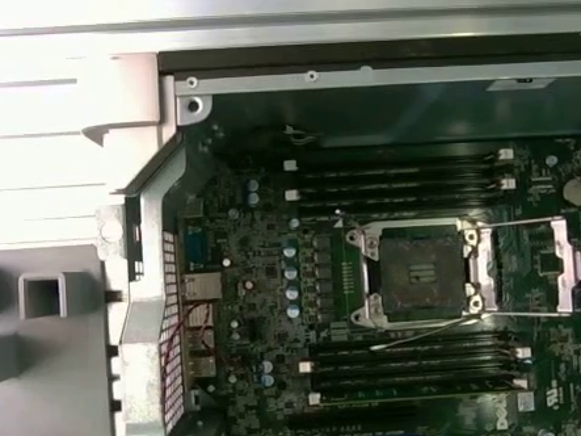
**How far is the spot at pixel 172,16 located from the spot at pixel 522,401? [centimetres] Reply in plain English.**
The straight-line distance between the spot at pixel 172,16 and the spot at pixel 522,401 is 37.7 cm.

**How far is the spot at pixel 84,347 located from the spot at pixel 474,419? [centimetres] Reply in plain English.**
The straight-line distance between the spot at pixel 84,347 and the spot at pixel 474,419 is 28.1 cm.

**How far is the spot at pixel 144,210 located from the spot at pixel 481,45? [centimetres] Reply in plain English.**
The straight-line distance between the spot at pixel 144,210 and the spot at pixel 481,45 is 15.9 cm.

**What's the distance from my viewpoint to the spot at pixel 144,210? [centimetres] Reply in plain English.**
Looking through the camera, the spot at pixel 144,210 is about 22.8 cm away.

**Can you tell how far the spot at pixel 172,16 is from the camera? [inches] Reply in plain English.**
Along the camera's viewing axis, the spot at pixel 172,16 is 15.7 in out.

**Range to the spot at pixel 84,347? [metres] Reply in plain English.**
The range from the camera to the spot at pixel 84,347 is 0.368 m.

